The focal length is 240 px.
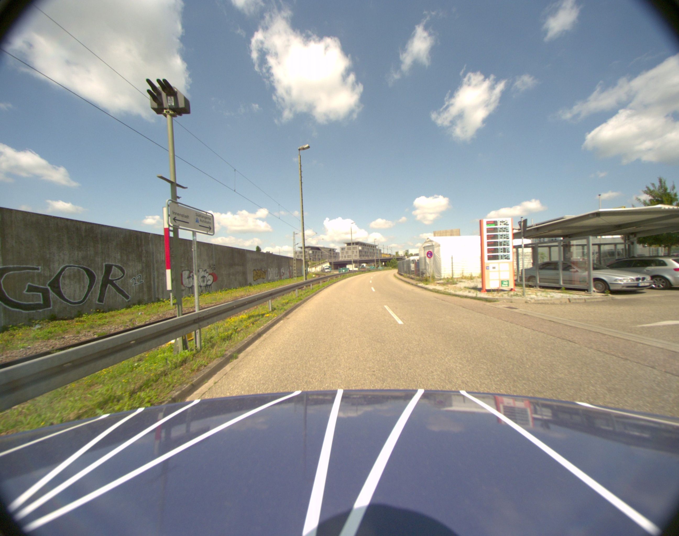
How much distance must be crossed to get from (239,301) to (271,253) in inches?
813

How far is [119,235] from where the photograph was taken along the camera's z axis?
38.2 ft

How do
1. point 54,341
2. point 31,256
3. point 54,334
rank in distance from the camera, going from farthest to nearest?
1. point 31,256
2. point 54,334
3. point 54,341

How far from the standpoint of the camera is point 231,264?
73.1 feet

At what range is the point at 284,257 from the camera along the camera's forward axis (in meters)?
39.7

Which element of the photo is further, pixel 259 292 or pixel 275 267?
pixel 275 267

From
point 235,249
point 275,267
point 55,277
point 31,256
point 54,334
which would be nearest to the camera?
point 54,334

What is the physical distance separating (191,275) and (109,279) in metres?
5.60

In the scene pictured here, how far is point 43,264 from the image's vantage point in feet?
28.7

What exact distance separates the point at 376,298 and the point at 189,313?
8890 millimetres

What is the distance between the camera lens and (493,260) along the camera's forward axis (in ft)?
37.8

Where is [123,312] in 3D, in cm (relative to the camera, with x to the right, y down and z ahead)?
(-1008, 195, 1108)

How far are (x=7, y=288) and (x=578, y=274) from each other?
71.6ft

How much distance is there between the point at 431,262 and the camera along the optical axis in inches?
877

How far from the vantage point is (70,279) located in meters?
9.57

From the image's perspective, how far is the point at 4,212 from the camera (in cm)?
783

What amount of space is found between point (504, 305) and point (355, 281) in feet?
62.0

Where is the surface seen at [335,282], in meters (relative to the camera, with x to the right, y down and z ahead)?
(-0.53, 1.23, 24.12)

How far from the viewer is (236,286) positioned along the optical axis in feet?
75.2

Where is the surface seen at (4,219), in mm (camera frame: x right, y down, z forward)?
(-11029, -1675, 7818)

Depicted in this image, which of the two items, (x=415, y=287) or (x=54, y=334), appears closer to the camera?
(x=54, y=334)

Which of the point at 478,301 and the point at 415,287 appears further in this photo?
the point at 415,287

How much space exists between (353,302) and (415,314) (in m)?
3.58
